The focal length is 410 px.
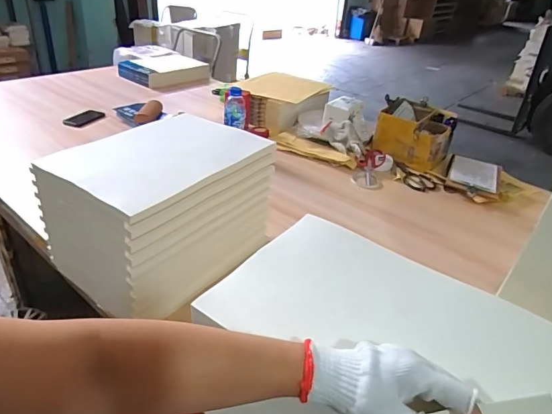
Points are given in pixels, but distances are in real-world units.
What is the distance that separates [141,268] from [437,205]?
83.7 centimetres

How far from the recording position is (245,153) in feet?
2.523

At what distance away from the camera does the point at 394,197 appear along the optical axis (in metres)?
1.171

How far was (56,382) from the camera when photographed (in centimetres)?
30.2

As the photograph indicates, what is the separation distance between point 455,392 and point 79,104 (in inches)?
65.16

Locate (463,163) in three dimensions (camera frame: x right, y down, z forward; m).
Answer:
(0.588, -0.138, 1.293)

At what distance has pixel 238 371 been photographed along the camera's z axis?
1.182 feet

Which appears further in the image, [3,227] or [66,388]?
[3,227]

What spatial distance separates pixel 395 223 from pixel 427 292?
0.558 meters

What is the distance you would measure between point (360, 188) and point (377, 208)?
3.94 inches

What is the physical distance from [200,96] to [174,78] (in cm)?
23.0

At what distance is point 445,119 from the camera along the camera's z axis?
135.6cm

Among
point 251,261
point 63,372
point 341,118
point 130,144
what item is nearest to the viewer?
point 63,372

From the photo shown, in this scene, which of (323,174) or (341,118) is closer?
(323,174)

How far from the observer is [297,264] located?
56.4 cm

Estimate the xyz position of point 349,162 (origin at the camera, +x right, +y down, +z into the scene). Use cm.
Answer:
(23.2, -14.3, 129.6)

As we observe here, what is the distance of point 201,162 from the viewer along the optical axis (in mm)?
730

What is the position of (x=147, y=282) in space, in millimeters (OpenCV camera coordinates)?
(-209, 123, 660)

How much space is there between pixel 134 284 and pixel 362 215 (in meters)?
0.656

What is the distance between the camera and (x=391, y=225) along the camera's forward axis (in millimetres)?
1065

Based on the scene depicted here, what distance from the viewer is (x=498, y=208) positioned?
3.726ft

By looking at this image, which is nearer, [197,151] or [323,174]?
[197,151]

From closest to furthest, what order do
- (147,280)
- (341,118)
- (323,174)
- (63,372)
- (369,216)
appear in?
(63,372) < (147,280) < (369,216) < (323,174) < (341,118)
